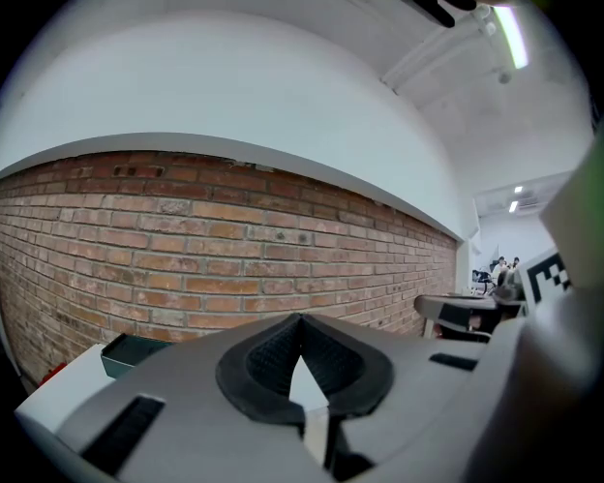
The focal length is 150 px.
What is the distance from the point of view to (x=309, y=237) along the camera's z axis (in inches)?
22.13

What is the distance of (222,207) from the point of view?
440 mm

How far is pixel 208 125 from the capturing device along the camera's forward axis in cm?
30.1

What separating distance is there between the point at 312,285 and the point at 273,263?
0.173 meters

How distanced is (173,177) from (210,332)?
53.0cm

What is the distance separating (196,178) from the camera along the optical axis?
409mm

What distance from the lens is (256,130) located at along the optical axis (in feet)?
1.173

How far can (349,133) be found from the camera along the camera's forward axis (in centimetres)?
52.5

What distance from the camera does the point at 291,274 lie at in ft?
1.701

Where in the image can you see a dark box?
[131,353]

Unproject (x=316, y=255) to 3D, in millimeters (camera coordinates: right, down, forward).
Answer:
(55, 53, 567)

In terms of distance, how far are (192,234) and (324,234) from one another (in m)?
0.480

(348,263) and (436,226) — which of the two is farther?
(436,226)

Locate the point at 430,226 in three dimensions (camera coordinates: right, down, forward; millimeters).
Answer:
(1178, -136, 1099)

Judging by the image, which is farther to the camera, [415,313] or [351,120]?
[415,313]

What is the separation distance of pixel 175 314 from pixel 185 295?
0.238 feet

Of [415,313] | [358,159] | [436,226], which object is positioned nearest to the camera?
[358,159]

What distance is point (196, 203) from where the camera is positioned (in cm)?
40.5
